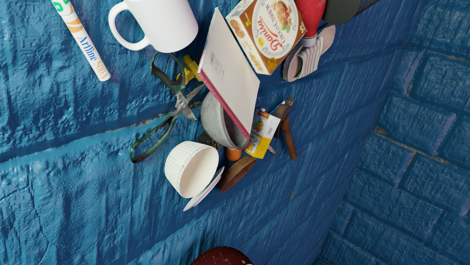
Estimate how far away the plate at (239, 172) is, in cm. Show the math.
Opposite edges: (219, 190), (255, 158)
Actual size across the line of sight ≈ 12.6 cm
Size in pixels = √((255 - 219)² + (190 - 158)²) = 48 px
Focal length ≈ 340 px
Distance from the camera = focal length × actual size / size in pixels = 340 × 12.6 / 48 = 89.2 cm
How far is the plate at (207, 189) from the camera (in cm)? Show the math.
Opposite edges: (224, 167), (183, 211)
Actual size across the line of sight ≈ 13.5 cm
Size in pixels = √((224 - 183)² + (211 - 167)²) = 60 px
Distance from the camera = focal length × actual size / size in pixels = 340 × 13.5 / 60 = 76.5 cm
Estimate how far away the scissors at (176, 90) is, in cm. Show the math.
Opposite edges: (169, 53), (143, 160)
Actual size across the line of sight ≈ 18.7 cm
Size in pixels = √((169 - 143)² + (160 - 53)²) = 110 px
Distance from the camera = focal length × actual size / size in pixels = 340 × 18.7 / 110 = 57.8 cm
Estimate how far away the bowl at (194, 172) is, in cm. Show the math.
Opposite edges: (190, 140), (190, 198)
Actual size across the line of sight ≈ 11.7 cm
Size in pixels = 198 - 140 = 58 px
Distance from the camera = focal length × actual size / size in pixels = 340 × 11.7 / 58 = 68.6 cm
